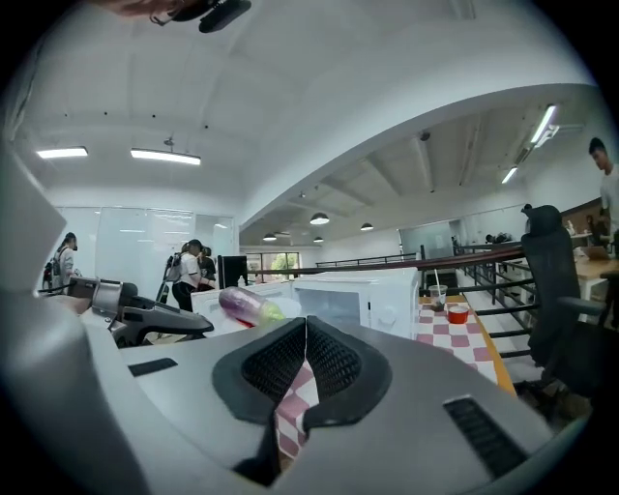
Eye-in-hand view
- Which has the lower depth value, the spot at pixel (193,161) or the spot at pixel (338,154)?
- The spot at pixel (338,154).
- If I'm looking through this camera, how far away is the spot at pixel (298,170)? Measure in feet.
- 6.3 feet.
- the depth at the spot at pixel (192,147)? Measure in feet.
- 7.6 feet.
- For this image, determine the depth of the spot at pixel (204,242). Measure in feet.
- 9.5 feet.
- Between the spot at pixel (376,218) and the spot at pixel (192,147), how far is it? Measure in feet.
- 20.0 feet.
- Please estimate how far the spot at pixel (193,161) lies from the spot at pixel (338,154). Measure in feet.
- 7.7 feet.
